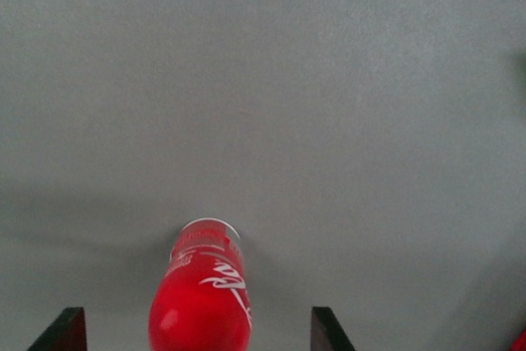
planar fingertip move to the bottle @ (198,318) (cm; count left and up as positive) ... 0, -1
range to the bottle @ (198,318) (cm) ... 17
